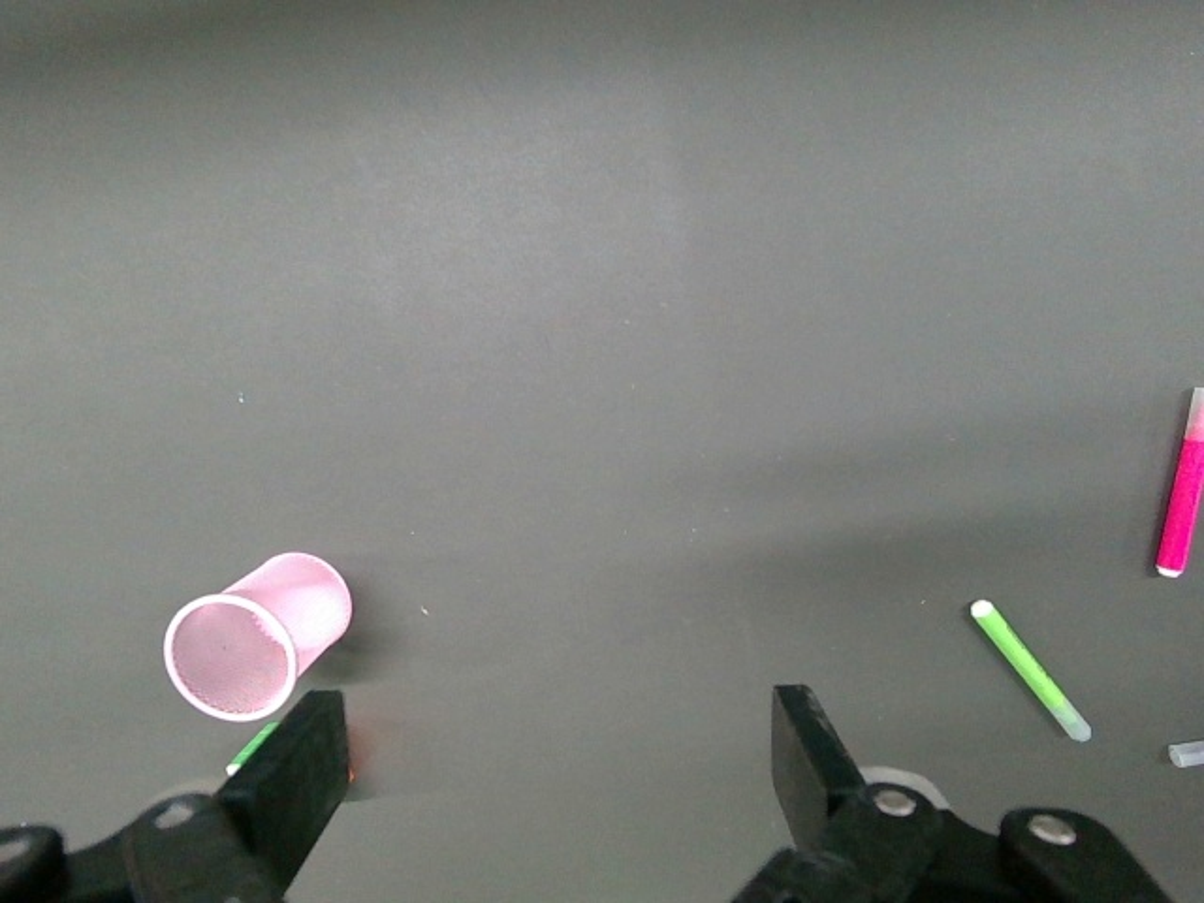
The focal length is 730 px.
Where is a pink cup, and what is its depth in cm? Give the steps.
Pixel: (239, 644)
Endpoints: (177, 687), (349, 593)
Size in pixels = √((349 - 177)² + (687 - 593)²) = 196 px
Real size ≈ 13.1 cm
Depth = focal length · real size / size in pixels = 730 · 13.1 / 196 = 48.8 cm
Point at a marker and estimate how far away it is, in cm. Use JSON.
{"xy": [1046, 691], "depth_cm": 52.3}
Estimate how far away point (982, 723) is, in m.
0.55
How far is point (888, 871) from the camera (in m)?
0.09
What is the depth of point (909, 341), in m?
0.49
